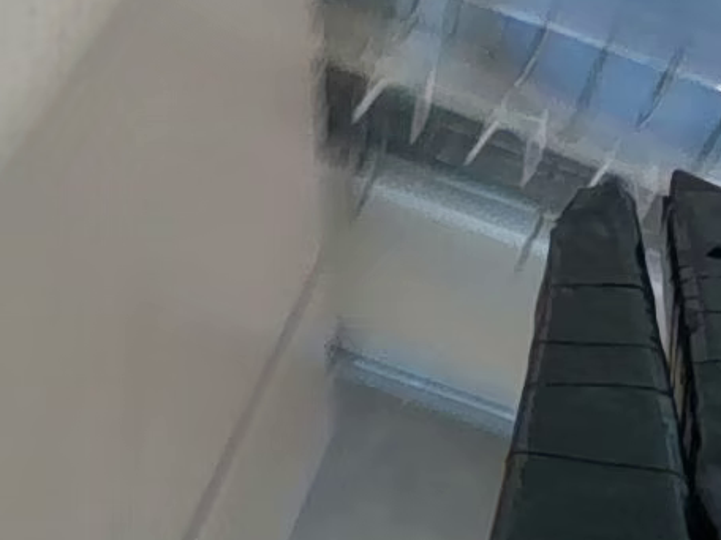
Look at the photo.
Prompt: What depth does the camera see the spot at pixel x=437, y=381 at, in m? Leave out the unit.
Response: 0.82

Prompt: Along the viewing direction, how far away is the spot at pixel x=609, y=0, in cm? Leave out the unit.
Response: 50

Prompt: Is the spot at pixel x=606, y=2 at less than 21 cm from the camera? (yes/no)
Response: no

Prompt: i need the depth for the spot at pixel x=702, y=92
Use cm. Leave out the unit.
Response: 51

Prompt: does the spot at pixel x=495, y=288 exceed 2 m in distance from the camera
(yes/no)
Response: no

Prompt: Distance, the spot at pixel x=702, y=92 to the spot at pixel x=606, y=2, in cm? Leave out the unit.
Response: 7

